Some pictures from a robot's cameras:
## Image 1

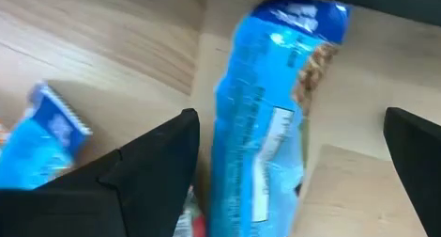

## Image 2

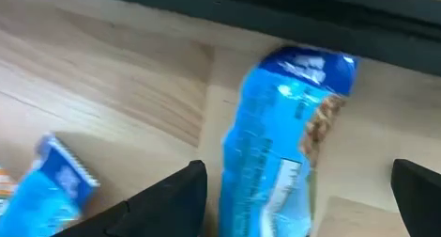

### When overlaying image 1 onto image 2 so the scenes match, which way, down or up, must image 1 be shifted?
Down

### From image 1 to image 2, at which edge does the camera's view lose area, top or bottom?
Bottom

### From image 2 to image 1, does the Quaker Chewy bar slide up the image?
Yes

